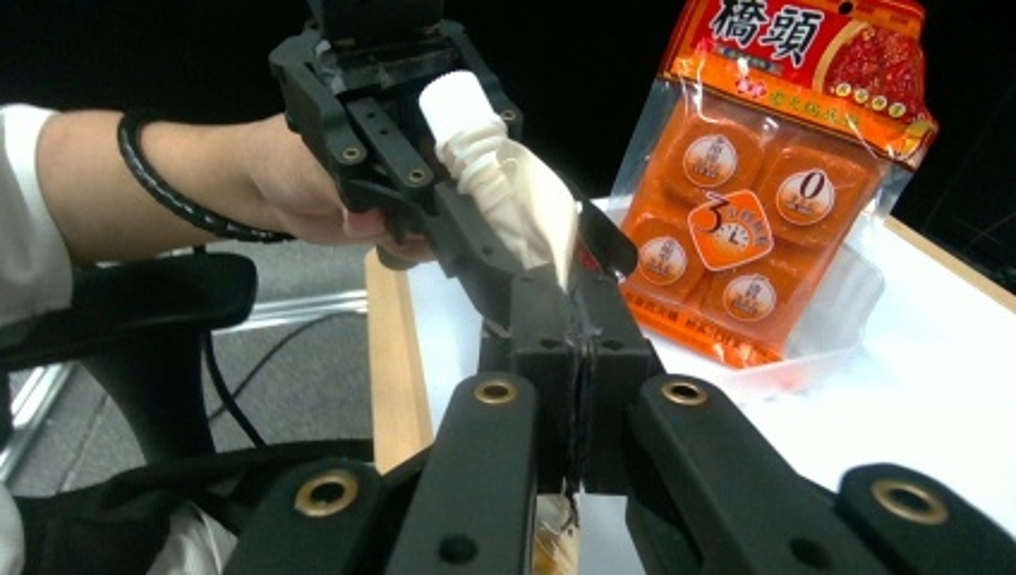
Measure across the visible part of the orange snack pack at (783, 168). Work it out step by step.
Physical size ≈ 16.4 cm
Edges: (644, 115), (870, 202)
Size in the image = √((870 − 644)² + (202 − 115)²) = 242 px
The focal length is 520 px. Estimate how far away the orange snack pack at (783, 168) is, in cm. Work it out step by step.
Distance from the camera = focal length × physical size / size in the image = 520 × 16.4 / 242 = 35.2 cm
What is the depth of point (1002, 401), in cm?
37.3
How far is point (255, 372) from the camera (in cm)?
127.1
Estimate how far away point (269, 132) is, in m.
0.228
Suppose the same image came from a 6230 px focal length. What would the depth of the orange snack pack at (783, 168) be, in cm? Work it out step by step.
Distance from the camera = focal length × physical size / size in the image = 6230 × 16.4 / 242 = 422.2 cm
